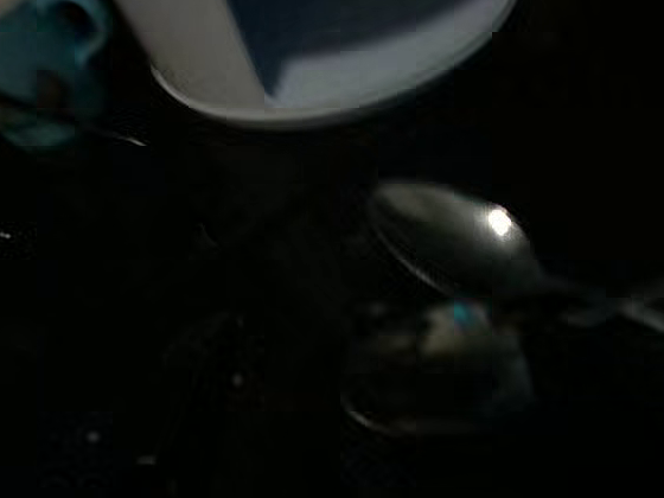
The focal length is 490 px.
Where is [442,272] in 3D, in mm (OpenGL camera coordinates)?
(41, -9, -178)

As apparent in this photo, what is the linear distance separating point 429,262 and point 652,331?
7.7 centimetres

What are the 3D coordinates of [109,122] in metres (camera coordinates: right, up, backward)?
(-0.135, 0.077, -0.295)

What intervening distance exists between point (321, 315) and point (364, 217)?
0.050m

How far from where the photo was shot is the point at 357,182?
225mm

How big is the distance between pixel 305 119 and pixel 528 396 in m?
0.178

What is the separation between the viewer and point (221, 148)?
261mm

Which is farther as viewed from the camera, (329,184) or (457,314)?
(329,184)

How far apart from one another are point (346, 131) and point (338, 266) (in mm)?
82

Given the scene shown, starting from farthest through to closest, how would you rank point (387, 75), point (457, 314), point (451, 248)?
point (387, 75) > point (451, 248) > point (457, 314)

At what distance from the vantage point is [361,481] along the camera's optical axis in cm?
15.3

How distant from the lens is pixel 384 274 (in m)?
0.193

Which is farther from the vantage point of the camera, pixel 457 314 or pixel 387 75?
pixel 387 75

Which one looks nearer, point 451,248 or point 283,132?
point 451,248

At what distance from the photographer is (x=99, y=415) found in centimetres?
18.7

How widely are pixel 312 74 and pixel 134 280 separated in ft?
0.442

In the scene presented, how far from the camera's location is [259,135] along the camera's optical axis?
0.855 ft

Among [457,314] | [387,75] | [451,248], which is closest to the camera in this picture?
[457,314]

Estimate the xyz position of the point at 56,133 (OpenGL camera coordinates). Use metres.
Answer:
(-0.166, 0.070, -0.291)

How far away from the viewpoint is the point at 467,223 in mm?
179

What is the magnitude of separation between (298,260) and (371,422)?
10.2 cm

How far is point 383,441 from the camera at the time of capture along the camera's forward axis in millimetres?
154

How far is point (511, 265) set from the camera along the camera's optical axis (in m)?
0.173
